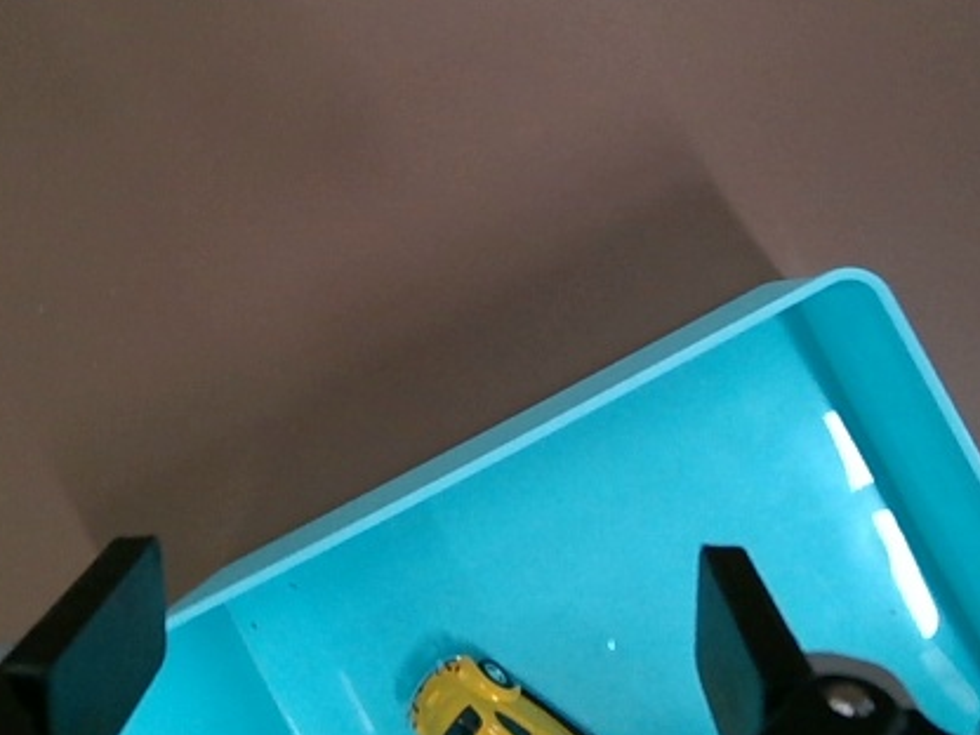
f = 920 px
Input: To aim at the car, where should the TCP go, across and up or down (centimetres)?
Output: 0.9 cm to the right, 17.6 cm down
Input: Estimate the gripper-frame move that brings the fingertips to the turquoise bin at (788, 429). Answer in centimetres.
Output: 14.3 cm to the right, 5.7 cm down, 23.7 cm forward
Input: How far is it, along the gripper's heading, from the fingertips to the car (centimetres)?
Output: 20.0 cm
